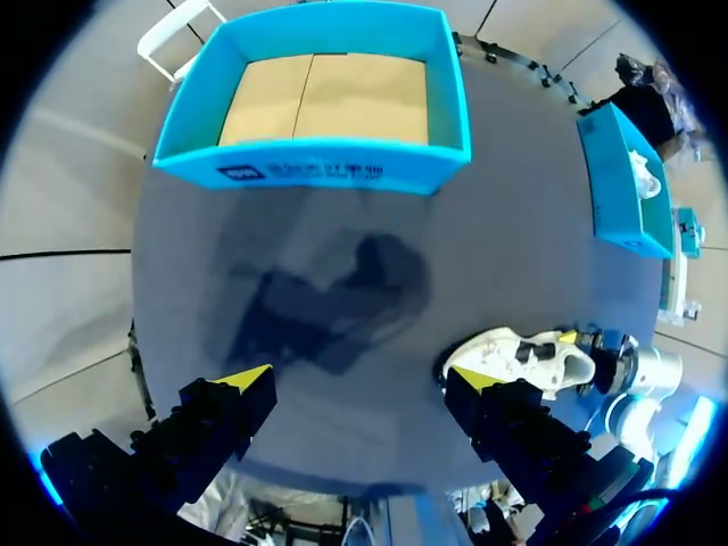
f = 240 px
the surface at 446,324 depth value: 34.9 centimeters
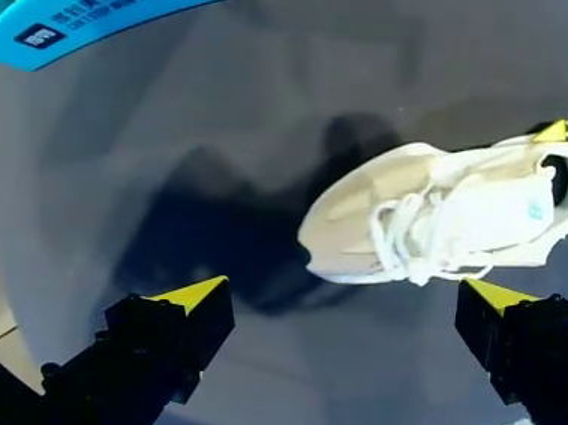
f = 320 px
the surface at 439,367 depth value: 32.0 centimeters
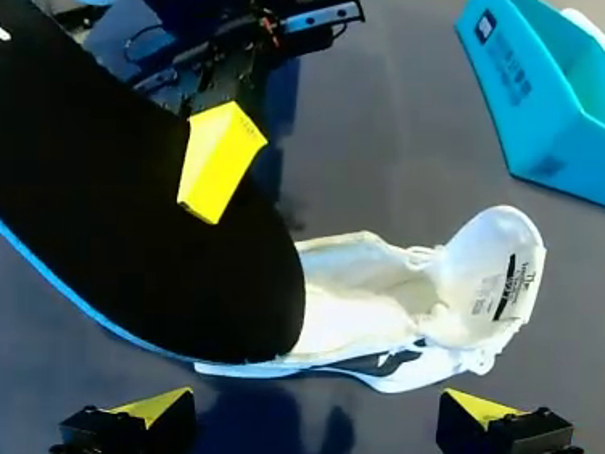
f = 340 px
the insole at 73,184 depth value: 7.4 centimeters
